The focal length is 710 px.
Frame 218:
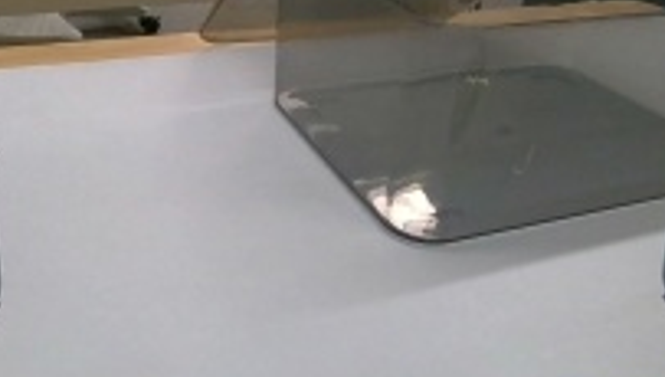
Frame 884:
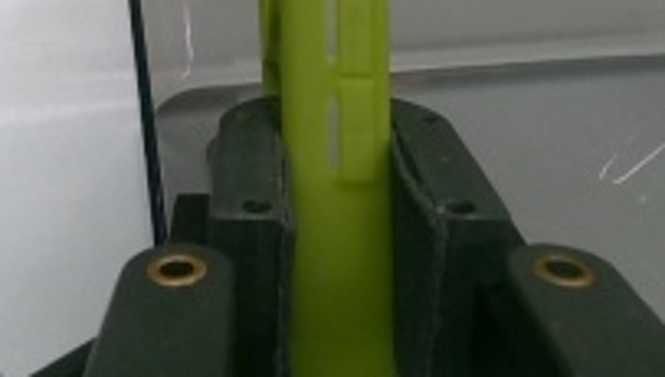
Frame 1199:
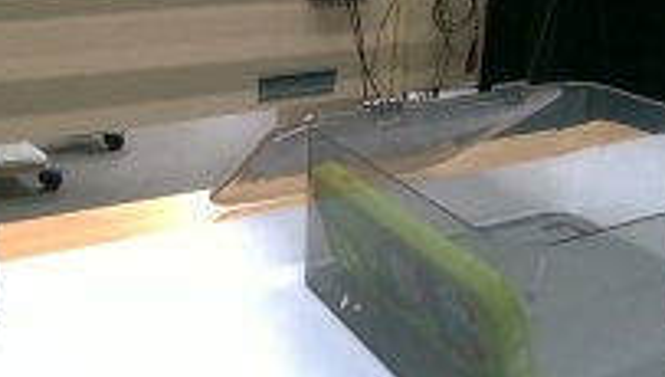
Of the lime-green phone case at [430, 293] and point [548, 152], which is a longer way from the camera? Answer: point [548, 152]
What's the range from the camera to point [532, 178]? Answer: 52.6 centimeters
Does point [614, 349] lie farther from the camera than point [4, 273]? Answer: no
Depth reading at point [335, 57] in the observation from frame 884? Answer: 9.6 centimeters
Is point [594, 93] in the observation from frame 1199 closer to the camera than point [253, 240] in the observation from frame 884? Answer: no
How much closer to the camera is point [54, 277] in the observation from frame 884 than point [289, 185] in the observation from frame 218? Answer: 16.1 centimeters
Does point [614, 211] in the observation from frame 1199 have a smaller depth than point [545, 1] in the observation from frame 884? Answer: no
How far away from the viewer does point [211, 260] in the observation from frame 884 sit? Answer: 7.5 centimeters
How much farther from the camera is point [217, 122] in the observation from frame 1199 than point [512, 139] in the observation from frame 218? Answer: 223.3 centimeters
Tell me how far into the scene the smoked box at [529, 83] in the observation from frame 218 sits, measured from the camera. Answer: 28.7 centimeters
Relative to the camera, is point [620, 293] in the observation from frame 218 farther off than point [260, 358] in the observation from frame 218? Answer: yes
